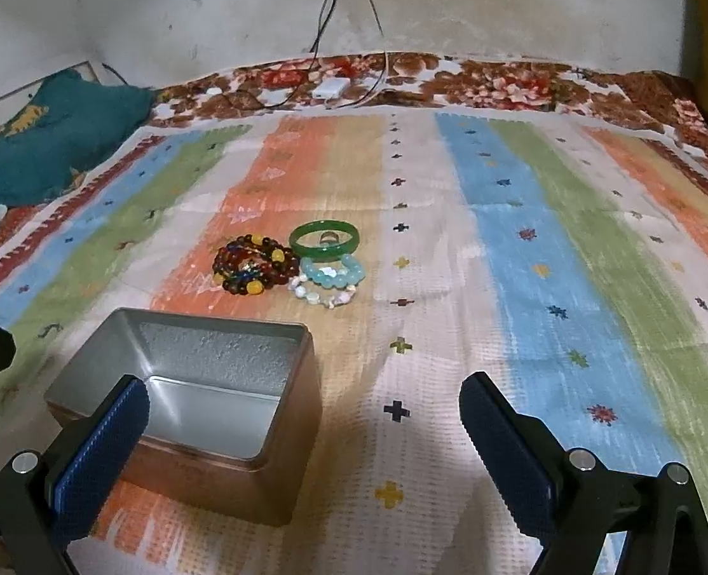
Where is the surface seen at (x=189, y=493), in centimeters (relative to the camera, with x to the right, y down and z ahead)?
(-8.5, 11.3, 17.5)

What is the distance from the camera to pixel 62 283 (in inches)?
14.51

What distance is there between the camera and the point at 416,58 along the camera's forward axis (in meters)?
0.935

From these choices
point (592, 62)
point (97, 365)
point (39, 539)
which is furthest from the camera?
point (592, 62)

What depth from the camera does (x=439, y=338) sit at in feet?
0.945

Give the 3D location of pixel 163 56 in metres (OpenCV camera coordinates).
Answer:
(-0.614, -0.771, 1.021)

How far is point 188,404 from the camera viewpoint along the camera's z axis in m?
0.248

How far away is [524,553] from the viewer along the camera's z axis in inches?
5.91

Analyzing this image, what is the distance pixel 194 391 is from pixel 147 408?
173mm

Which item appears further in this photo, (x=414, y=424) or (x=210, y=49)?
(x=210, y=49)

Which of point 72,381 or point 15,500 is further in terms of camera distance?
point 72,381

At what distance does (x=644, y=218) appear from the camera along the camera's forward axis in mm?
418

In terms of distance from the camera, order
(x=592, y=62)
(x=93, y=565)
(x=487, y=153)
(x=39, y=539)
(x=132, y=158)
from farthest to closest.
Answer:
(x=592, y=62)
(x=132, y=158)
(x=487, y=153)
(x=93, y=565)
(x=39, y=539)

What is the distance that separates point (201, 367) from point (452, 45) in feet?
3.607

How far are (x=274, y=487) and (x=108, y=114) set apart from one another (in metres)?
1.013

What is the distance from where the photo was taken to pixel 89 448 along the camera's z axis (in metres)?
0.065

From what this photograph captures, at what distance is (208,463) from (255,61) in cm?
119.8

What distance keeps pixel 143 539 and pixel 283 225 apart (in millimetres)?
352

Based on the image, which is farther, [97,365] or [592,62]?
[592,62]

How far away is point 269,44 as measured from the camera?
0.993 meters

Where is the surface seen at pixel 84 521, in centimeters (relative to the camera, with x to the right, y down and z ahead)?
(-5.5, 5.1, 5.7)

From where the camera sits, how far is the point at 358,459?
8.26 inches

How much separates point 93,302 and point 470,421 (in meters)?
0.382
